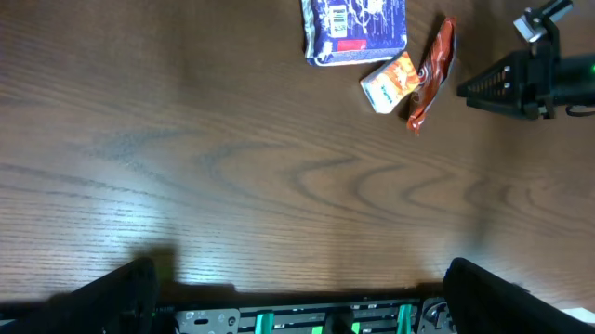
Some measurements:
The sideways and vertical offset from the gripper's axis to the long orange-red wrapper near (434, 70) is 19.9 centimetres to the right and 0.7 centimetres up.
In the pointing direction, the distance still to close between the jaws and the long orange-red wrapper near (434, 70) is 39.0 centimetres.
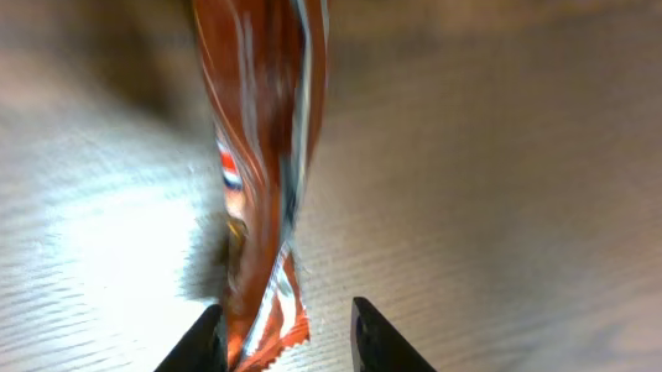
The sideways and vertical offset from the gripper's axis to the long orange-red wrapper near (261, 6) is 0.5 centimetres to the left and 7.1 centimetres up.
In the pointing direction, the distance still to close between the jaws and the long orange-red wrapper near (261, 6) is 4.5 centimetres.
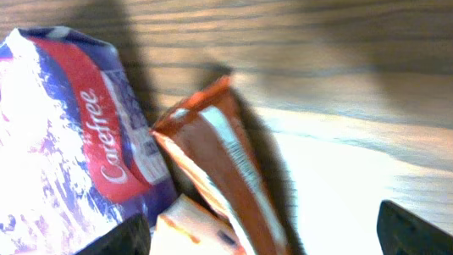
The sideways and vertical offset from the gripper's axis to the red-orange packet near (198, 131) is 2.8 centimetres to the left and 1.3 centimetres up.
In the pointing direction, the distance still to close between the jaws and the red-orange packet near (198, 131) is 5.3 centimetres.
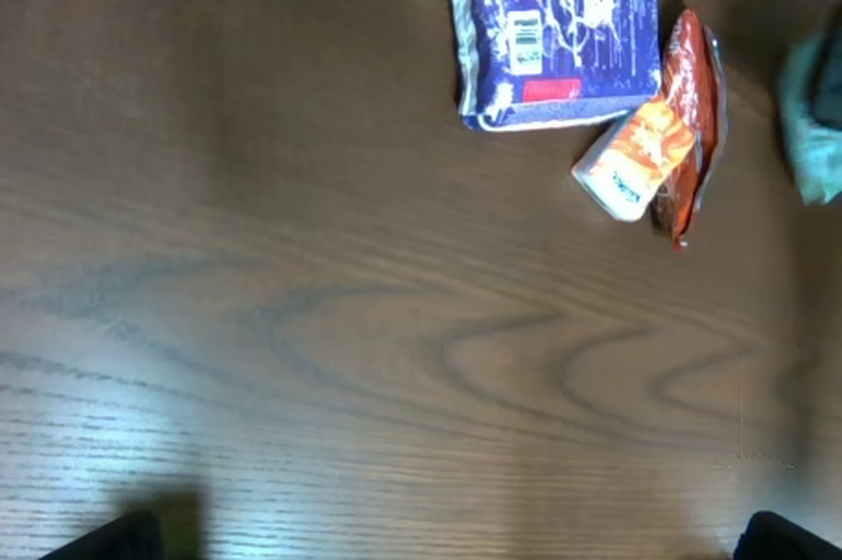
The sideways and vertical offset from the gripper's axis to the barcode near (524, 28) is 4.4 centimetres to the right and 7.9 centimetres up.
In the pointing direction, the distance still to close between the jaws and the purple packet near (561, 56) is 31.2 centimetres.
